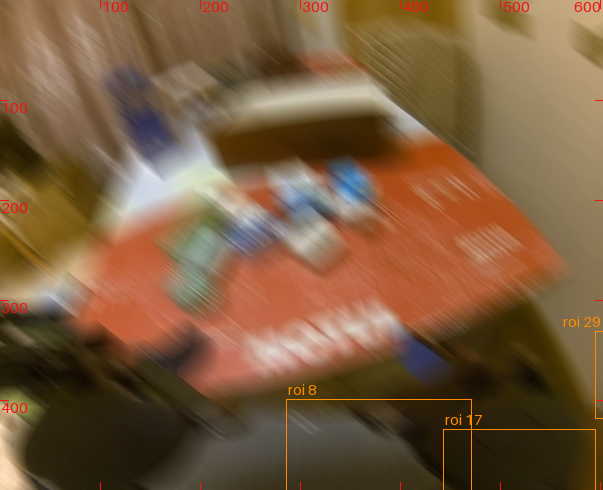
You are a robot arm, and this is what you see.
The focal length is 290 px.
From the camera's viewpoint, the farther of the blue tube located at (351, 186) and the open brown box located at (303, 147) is the open brown box.
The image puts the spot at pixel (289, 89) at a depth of 66.7 centimeters.
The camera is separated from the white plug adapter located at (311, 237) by 37.9 centimeters.
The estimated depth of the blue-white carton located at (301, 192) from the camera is 44.8 centimeters.
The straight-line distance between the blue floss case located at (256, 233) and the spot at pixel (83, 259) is 108.5 centimeters.
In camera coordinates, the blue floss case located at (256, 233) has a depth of 41.6 centimeters.
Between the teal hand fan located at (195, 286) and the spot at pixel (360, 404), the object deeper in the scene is the spot at pixel (360, 404).
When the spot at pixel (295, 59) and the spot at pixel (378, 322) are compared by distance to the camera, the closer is the spot at pixel (378, 322).
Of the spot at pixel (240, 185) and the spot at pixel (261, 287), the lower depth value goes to the spot at pixel (261, 287).
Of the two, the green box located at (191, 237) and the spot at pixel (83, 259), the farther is the spot at pixel (83, 259).
